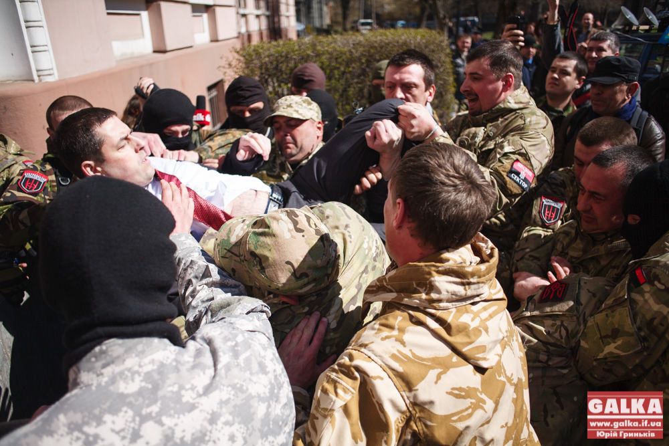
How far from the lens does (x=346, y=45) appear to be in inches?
323

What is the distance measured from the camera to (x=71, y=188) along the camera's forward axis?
106 centimetres

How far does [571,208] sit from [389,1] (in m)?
41.3

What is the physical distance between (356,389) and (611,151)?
1.87m

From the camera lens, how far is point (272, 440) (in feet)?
3.75

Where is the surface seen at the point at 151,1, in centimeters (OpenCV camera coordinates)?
(-280, -338, 686)

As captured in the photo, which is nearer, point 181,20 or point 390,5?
point 181,20

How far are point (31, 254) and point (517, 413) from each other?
2.79m

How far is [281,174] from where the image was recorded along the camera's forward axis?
3.30 m

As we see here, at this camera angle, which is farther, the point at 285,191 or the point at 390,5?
the point at 390,5

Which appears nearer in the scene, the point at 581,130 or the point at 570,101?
the point at 581,130

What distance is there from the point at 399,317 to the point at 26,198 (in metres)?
2.36

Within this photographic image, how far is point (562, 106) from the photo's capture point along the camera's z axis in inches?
181

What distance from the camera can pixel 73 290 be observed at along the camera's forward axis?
3.27ft

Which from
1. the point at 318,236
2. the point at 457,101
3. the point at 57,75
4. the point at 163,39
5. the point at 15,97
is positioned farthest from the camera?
the point at 457,101

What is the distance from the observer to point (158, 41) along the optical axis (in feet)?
23.3

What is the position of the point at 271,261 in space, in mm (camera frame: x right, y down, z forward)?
(-213, 132, 1528)

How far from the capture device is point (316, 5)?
35031 mm

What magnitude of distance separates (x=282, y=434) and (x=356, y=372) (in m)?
0.26

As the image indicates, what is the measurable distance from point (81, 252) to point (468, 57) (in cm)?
299

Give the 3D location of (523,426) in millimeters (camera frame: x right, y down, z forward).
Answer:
(618, 665, 1468)

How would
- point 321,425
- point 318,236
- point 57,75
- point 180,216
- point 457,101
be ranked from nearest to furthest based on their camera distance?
point 321,425 < point 318,236 < point 180,216 < point 57,75 < point 457,101

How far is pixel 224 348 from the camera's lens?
1.15m
